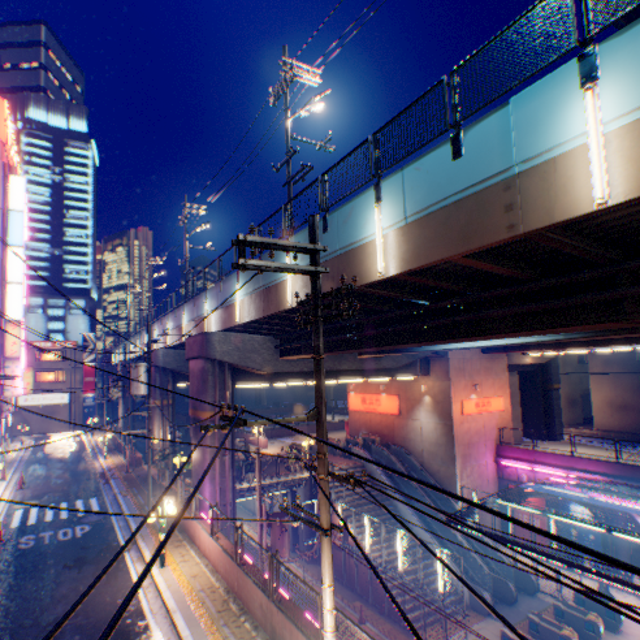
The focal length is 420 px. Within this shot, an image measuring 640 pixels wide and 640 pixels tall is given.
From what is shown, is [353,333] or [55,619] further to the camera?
[353,333]

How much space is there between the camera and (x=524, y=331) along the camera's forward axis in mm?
11371

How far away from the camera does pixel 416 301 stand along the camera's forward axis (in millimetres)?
13686

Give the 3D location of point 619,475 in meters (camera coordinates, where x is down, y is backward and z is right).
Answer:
(9.00, -24.72, 17.11)

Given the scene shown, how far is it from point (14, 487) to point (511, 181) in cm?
3400

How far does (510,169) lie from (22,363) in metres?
42.3

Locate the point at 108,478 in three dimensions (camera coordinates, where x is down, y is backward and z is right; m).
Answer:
(11.32, -28.33, -15.12)

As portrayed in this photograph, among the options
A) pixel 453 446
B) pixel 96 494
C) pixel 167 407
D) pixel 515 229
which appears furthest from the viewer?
pixel 167 407

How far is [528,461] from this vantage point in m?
29.2

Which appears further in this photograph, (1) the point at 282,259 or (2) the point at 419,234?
(1) the point at 282,259

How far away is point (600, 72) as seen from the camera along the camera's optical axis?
22.4 ft

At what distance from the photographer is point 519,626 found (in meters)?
20.8

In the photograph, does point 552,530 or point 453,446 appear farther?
point 453,446

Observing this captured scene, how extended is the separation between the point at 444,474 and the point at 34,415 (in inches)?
2159

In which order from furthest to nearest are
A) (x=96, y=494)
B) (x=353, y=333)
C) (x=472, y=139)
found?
(x=96, y=494) → (x=353, y=333) → (x=472, y=139)

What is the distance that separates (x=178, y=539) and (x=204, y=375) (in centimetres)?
781

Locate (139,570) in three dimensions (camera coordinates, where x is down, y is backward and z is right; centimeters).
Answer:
(941, -1482, -677)

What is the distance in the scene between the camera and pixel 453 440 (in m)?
29.3

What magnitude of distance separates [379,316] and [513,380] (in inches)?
1093

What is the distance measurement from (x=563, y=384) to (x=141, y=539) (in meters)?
47.6

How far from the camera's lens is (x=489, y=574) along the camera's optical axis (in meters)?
23.7

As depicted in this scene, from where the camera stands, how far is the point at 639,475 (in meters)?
24.0

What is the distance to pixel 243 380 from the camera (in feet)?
76.8
